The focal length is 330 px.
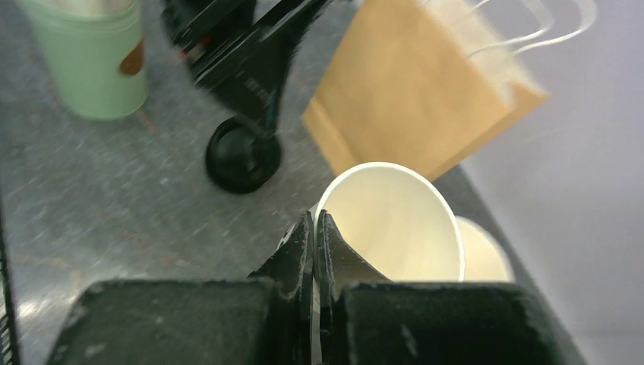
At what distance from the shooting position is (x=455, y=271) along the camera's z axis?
0.169 metres

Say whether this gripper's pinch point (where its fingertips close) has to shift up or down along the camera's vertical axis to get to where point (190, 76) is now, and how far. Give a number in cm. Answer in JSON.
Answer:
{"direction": "up", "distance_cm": 8.0}

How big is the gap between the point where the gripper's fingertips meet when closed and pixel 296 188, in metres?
0.352

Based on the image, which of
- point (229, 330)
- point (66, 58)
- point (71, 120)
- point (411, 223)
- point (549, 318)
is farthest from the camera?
point (549, 318)

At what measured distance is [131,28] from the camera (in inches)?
14.10

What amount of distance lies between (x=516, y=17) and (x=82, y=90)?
2.192 ft

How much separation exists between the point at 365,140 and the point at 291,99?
186 millimetres

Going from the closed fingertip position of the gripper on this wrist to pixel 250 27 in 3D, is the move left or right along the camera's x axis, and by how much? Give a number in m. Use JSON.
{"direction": "left", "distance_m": 0.039}

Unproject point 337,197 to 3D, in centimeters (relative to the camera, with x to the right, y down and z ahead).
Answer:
(0.9, 0.7, 17.0)

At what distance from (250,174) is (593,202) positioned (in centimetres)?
54.1

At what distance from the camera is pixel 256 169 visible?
16.90 inches

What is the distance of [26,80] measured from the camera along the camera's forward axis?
1.387ft

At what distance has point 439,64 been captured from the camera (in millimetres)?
343

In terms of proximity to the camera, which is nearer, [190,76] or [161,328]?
[161,328]

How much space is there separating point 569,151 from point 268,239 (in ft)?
1.663

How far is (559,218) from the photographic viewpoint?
569 mm

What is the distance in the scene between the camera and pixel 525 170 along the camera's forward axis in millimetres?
599

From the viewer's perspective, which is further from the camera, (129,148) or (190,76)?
(129,148)

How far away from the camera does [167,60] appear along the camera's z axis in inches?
20.51

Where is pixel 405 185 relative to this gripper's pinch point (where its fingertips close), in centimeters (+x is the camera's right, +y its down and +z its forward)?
(4.8, -1.5, 2.9)

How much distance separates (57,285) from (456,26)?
1.616ft

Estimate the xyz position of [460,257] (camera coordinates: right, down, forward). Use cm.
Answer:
(7.3, 3.8, 16.9)

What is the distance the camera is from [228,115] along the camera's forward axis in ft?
1.689

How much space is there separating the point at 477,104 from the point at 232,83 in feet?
0.800

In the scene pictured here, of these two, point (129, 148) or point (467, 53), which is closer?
point (467, 53)

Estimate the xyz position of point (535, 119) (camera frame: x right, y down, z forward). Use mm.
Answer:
(374, -113, 568)

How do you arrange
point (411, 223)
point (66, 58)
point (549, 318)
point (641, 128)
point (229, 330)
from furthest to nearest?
1. point (549, 318)
2. point (641, 128)
3. point (66, 58)
4. point (411, 223)
5. point (229, 330)
